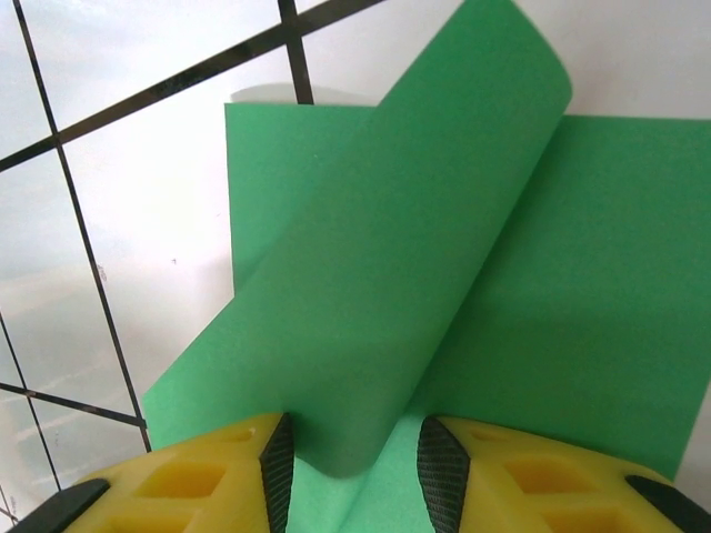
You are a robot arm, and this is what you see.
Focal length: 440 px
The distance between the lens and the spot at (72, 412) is 19 cm.
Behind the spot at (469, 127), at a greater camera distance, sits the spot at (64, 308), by 10 cm.
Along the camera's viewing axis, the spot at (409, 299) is 8 cm out.
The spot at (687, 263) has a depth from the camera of 6 cm.
